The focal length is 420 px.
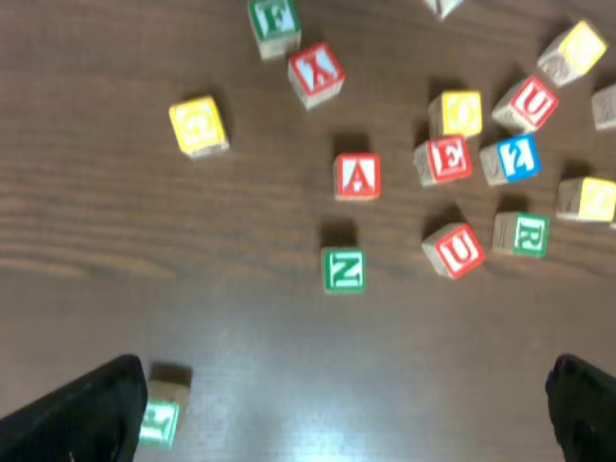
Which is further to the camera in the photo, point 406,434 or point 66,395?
point 406,434

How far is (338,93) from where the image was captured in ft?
1.037

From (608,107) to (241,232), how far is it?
30.8 cm

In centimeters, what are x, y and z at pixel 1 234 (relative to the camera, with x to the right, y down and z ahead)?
(-21.2, 0.2, 30.8)

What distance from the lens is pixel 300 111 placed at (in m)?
0.318

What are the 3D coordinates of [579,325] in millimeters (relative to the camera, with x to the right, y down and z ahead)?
(229, 80, 332)

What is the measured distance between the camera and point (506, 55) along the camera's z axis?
32.6 centimetres

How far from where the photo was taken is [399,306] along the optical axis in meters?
0.323

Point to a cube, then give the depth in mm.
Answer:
[357,176], 291 mm

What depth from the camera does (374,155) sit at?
29.0 cm

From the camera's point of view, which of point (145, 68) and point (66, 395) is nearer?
point (66, 395)

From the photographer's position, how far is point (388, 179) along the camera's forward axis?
322mm

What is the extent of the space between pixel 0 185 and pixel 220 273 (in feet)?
0.532

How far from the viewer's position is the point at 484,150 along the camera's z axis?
31.5cm

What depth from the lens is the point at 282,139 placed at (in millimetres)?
317

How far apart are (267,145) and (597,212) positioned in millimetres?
257

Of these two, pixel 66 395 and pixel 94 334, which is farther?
pixel 94 334

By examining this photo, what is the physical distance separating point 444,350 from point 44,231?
0.311 m
